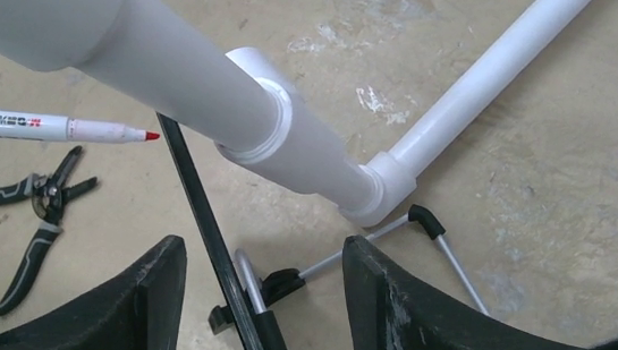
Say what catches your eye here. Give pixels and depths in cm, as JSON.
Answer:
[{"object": "marker", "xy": [35, 124], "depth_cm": 17.4}]

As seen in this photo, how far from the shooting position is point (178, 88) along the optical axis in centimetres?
12.7

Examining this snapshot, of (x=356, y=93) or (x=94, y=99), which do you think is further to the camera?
(x=94, y=99)

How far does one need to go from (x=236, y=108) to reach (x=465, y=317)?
0.093 m

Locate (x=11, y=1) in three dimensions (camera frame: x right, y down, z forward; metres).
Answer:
(-0.050, -0.029, 0.080)

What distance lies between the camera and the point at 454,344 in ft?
0.224

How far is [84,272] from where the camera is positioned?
0.416m

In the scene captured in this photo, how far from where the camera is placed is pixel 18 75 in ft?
1.691

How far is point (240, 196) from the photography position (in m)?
0.384

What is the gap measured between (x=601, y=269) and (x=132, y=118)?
379 mm

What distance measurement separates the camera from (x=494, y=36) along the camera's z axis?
1.154 feet

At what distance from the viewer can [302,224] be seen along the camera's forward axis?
361 millimetres

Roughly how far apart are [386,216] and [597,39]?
0.573ft

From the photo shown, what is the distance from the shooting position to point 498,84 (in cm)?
32.1

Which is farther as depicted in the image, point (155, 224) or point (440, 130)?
point (155, 224)

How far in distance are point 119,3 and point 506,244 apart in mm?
280

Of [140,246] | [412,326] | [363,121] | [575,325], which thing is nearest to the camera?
[412,326]

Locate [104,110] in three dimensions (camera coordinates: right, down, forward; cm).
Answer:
(-19.5, -6.2, 45.8)
